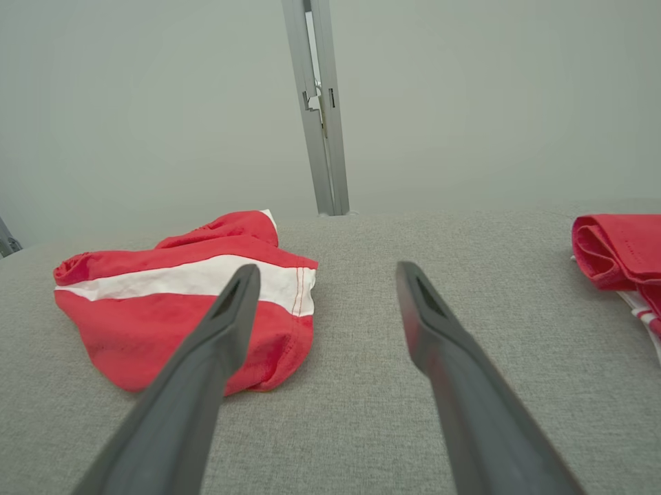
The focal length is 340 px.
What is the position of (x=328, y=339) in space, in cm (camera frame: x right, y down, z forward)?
(-0.1, 7.1, 25.9)

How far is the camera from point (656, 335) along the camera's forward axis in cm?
22.1

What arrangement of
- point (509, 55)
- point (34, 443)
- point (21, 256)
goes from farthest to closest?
point (509, 55), point (21, 256), point (34, 443)

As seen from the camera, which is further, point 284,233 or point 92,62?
point 92,62

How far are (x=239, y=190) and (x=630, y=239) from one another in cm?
70.0

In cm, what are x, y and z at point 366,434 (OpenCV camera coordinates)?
(2.1, 10.9, 19.8)

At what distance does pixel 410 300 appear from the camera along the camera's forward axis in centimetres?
9.5

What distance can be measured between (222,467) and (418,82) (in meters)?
0.65

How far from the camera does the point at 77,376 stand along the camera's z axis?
259 mm

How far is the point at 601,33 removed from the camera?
1.804 feet

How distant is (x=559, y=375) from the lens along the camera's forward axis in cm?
21.4

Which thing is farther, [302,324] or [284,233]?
[284,233]

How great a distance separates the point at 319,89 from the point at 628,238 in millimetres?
557

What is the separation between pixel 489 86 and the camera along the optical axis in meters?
0.62

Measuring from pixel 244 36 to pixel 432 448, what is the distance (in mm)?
705

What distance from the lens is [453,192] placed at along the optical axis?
2.375ft

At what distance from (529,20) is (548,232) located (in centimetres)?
42.1

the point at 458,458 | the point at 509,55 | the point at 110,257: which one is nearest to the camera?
the point at 458,458

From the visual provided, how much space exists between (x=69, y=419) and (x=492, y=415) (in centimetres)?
28.6

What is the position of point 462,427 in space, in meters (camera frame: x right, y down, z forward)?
(0.025, 0.035, 0.065)

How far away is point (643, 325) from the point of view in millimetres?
239

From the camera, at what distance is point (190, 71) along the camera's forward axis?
669mm

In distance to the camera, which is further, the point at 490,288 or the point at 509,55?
the point at 509,55
